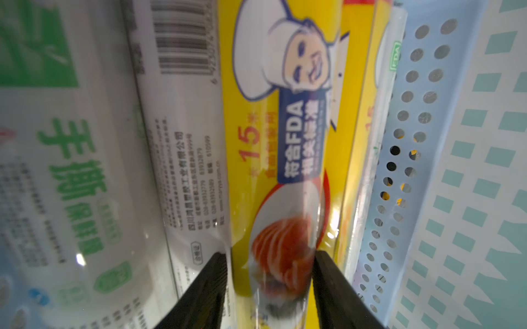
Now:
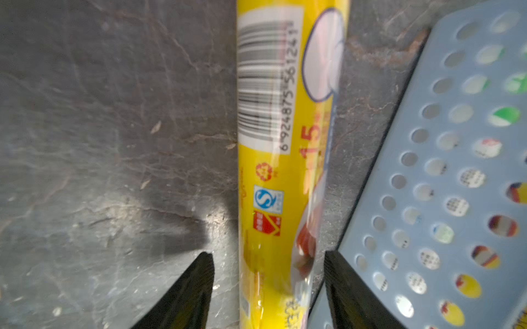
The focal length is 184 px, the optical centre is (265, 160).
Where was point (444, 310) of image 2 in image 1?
out of view
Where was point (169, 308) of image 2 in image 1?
on the gripper
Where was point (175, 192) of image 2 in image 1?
out of view
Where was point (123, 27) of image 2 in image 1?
out of view
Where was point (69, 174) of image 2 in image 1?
out of view
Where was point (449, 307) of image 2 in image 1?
out of view
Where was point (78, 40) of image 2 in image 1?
out of view
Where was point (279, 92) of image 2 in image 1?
moved
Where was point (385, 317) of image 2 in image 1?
on the gripper
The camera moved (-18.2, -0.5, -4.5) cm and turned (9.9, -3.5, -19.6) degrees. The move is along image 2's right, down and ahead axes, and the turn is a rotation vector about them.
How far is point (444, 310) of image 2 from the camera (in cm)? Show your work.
Same point in image 1: out of view, so can't triangulate
Depth by eye ≈ 9.1 cm
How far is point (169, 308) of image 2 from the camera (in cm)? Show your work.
Same point in image 1: it moves with the camera, so can't triangulate
Depth by eye ≈ 6.0 cm
